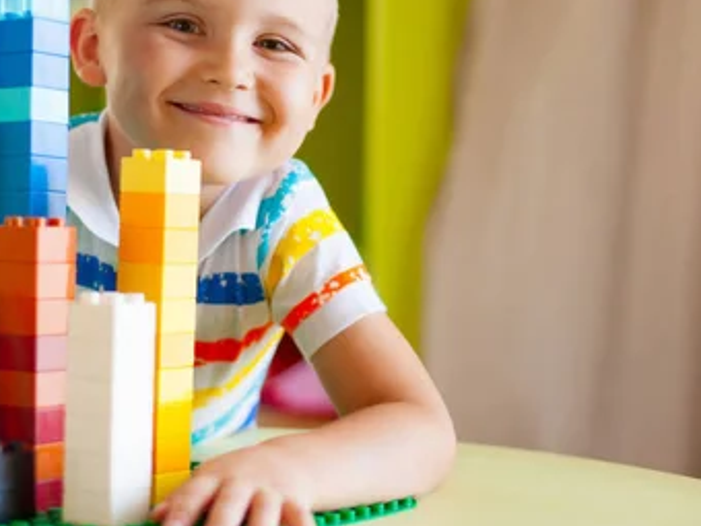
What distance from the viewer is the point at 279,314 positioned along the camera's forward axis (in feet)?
3.50

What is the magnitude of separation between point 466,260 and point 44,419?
5.26 feet

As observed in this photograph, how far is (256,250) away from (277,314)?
2.0 inches

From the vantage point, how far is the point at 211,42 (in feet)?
3.17

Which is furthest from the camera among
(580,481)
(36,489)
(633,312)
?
(633,312)

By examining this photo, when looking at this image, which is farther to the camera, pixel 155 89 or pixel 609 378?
pixel 609 378

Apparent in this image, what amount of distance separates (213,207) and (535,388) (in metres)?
1.19

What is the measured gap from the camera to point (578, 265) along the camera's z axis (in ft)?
7.01

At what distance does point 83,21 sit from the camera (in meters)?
1.13

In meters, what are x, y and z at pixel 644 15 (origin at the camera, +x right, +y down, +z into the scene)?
(0.44, -0.37, 2.10)

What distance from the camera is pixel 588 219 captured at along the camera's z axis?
213 cm

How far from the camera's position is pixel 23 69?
0.76m

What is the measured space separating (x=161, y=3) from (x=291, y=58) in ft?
0.32

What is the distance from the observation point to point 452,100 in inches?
95.4

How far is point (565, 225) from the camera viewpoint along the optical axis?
215 centimetres

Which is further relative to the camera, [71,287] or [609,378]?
[609,378]

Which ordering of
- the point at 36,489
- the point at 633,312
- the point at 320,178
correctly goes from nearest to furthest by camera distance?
the point at 36,489, the point at 633,312, the point at 320,178

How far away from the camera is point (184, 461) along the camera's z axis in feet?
2.48

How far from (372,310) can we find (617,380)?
1184mm

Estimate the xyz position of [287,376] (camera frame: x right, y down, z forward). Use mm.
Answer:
(-114, 205, 2551)

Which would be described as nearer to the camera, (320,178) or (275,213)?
(275,213)

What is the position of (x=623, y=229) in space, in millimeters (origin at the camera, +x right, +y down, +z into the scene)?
(408, -49, 2118)

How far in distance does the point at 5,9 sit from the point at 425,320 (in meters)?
1.64
